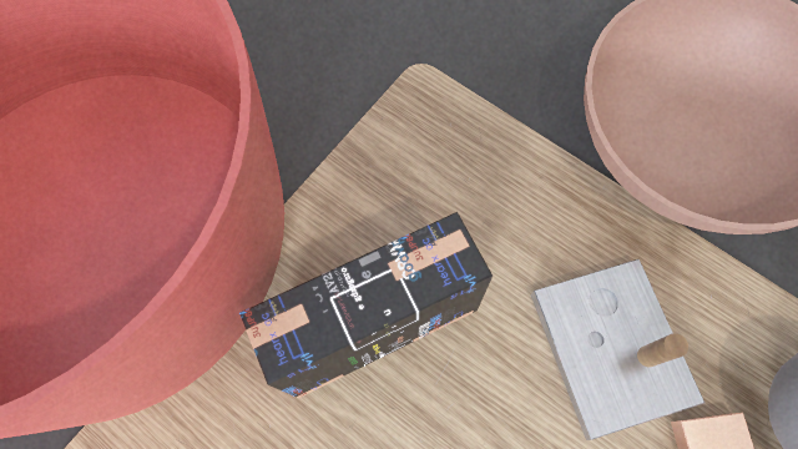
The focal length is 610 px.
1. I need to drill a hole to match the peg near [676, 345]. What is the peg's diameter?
About 0.4 in.
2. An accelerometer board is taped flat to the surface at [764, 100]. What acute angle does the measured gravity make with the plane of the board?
About 56 deg.
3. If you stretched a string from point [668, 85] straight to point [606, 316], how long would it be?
About 6.0 in.
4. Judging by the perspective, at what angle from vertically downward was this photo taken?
About 20 deg.
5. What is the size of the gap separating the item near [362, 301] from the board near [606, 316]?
About 1.2 in.
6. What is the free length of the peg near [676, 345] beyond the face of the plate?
About 1.4 in.
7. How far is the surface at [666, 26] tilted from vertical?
About 33 deg.
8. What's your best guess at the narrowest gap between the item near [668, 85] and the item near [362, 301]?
About 3.5 in.
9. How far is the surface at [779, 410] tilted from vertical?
About 0 deg.
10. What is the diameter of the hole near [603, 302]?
About 0.6 in.
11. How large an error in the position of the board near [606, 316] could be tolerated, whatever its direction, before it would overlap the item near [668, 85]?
About 1.1 in.
